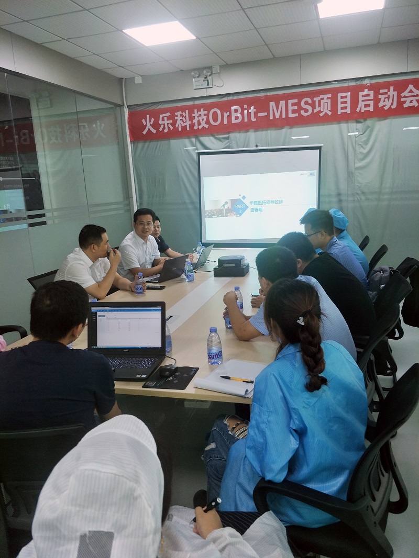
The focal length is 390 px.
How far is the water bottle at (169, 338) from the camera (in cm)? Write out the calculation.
Edges: (166, 323), (166, 354)
Real span ≈ 14.0 cm
Apparent span = 354 − 323 = 31 px
Distance from the camera = focal length × real span / apparent span = 390 × 14.0 / 31 = 176.1 cm
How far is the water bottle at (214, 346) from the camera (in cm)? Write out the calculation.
Edges: (212, 326), (215, 365)
Real span ≈ 16.4 cm
Apparent span = √((215 − 212)² + (365 − 326)²) = 39 px
Distance from the camera = focal length × real span / apparent span = 390 × 16.4 / 39 = 164.0 cm
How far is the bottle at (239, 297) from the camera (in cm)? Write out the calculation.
Edges: (236, 286), (242, 312)
Real span ≈ 15.1 cm
Apparent span = √((242 − 236)² + (312 − 286)²) = 27 px
Distance from the camera = focal length × real span / apparent span = 390 × 15.1 / 27 = 218.1 cm
